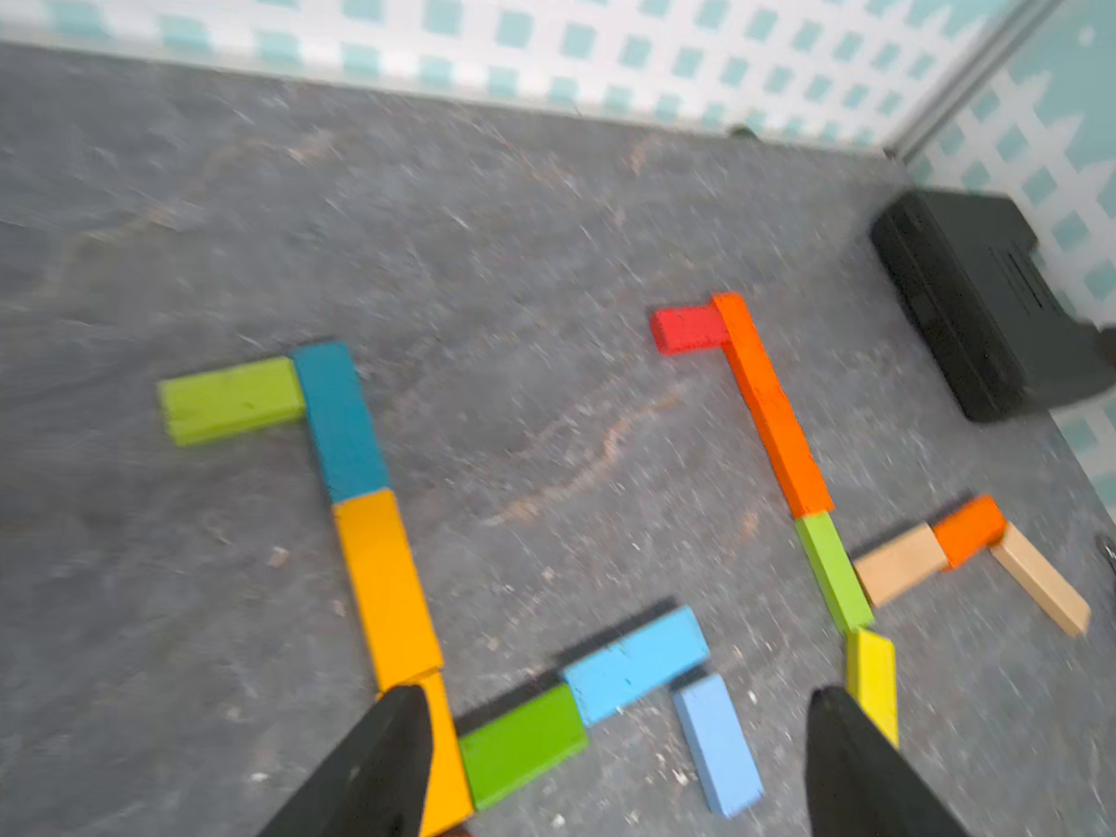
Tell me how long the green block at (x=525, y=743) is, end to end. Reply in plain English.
It comes to about 5.8 cm.
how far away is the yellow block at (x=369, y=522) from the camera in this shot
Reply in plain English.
Looks like 31.3 cm.
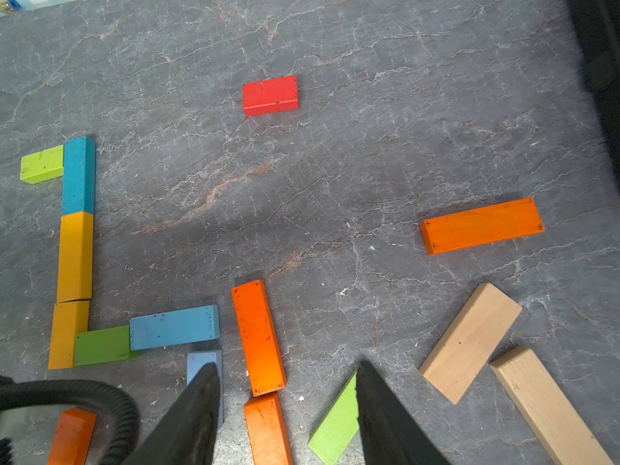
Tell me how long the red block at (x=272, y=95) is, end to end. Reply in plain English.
It comes to about 6.0 cm.
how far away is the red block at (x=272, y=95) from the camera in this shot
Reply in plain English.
Looks like 29.2 cm.
